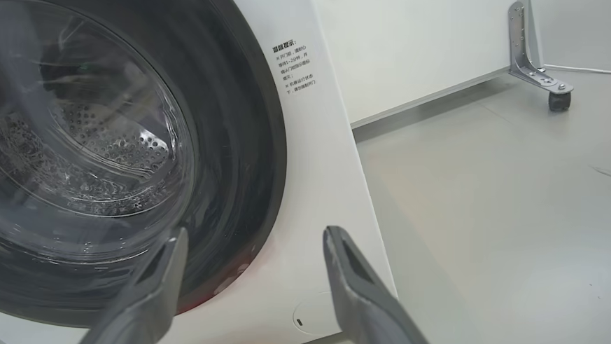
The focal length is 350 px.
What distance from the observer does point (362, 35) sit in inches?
37.92

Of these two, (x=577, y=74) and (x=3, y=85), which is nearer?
(x=3, y=85)

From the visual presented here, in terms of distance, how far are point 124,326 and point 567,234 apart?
756mm

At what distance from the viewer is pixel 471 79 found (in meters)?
1.08

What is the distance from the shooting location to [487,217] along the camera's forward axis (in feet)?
2.39

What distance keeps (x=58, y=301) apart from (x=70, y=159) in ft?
0.62

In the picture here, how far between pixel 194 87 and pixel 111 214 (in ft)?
0.67

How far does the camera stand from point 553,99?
3.139ft

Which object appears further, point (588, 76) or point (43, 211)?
point (588, 76)

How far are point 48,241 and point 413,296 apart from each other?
0.59 m

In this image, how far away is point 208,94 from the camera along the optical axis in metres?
0.35

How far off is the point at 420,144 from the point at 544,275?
53.1 centimetres

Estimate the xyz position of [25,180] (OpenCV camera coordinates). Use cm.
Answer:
(-34.7, 0.7, 39.5)

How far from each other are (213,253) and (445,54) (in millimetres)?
890

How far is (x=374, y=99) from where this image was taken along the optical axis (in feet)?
3.44

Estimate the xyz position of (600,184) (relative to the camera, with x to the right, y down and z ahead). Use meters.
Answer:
(0.559, 0.026, 0.706)

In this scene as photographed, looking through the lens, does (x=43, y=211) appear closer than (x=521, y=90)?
Yes

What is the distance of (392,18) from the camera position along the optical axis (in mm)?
961

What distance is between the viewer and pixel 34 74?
346 millimetres

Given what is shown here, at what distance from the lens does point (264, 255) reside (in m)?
0.45

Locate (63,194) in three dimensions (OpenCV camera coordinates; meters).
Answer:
(-0.306, 0.025, 0.407)
